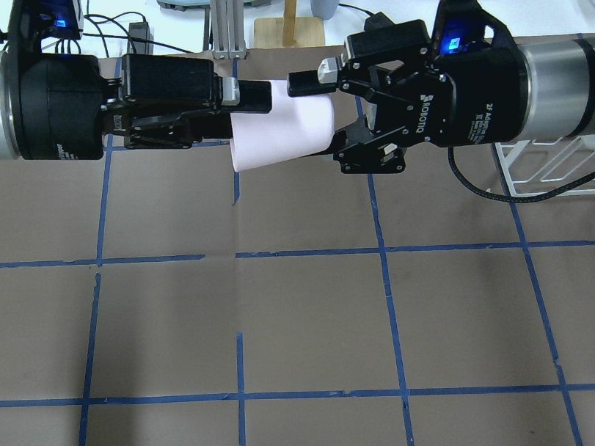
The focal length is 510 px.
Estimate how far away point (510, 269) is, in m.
0.84
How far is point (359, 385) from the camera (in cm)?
78.4
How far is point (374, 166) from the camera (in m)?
0.47
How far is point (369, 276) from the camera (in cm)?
85.9
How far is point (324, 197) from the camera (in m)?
0.92
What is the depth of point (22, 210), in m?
0.95
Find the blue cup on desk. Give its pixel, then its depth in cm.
(322, 9), 118.1 cm
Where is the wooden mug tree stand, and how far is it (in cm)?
(287, 30), 114.1 cm
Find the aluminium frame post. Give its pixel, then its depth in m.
(227, 16), 0.974 m
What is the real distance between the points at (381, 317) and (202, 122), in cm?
52.7
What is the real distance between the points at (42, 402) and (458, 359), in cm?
64.8
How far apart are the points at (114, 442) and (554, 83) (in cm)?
69.4
